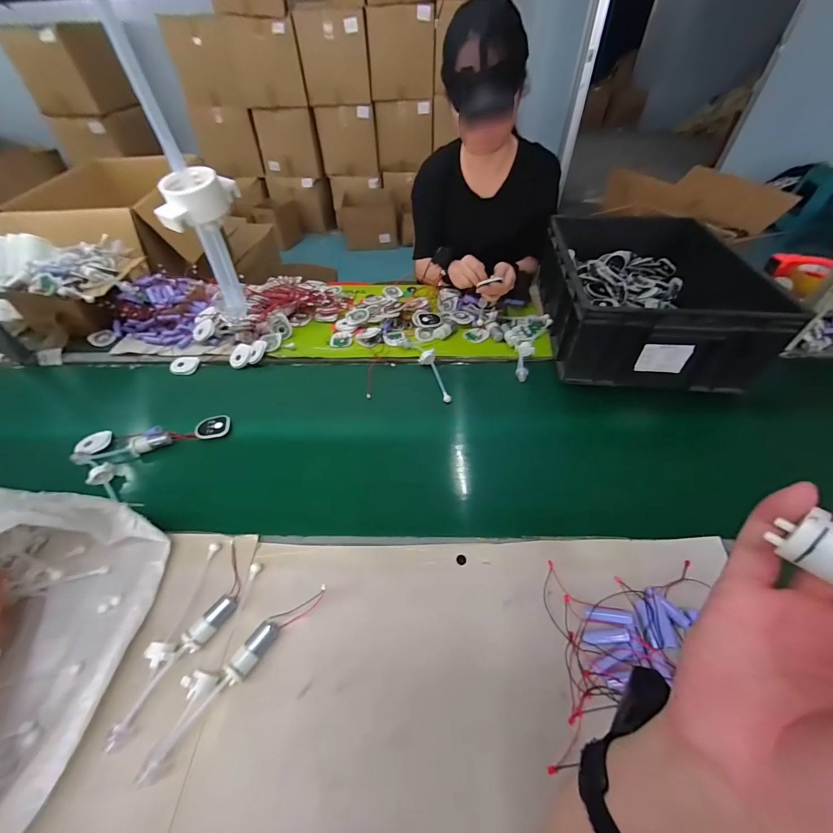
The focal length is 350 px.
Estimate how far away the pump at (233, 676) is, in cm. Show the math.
Endpoints: (322, 586), (139, 786)
Physical span ≈ 31.1 cm
Span in pixels = √((322 − 139)² + (786 − 586)²) = 271 px
Distance = focal length × physical span ÷ span in pixels = 350 × 31.1 ÷ 271 = 40.2 cm
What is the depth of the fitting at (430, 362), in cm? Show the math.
Endpoints: (425, 349), (444, 403)
Physical span ≈ 12.0 cm
Span in pixels = √((444 − 425)² + (403 − 349)²) = 57 px
Distance = focal length × physical span ÷ span in pixels = 350 × 12.0 ÷ 57 = 73.7 cm
